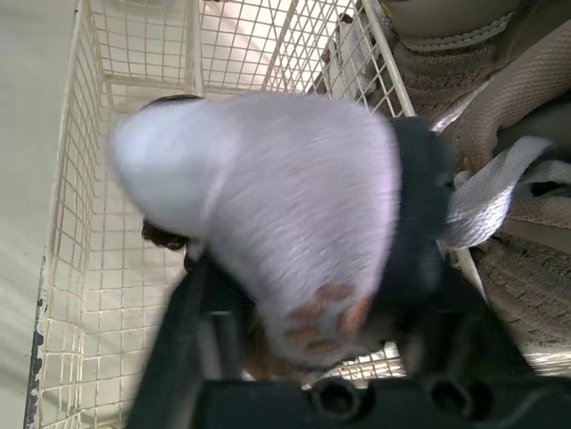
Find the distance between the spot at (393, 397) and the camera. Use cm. 5.6 centimetres
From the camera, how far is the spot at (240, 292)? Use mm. 70 millimetres
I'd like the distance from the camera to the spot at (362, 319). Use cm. 6.6 centimetres
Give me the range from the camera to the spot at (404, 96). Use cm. 11.6 centimetres
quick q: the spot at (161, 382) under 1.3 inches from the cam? no
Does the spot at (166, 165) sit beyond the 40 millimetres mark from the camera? yes
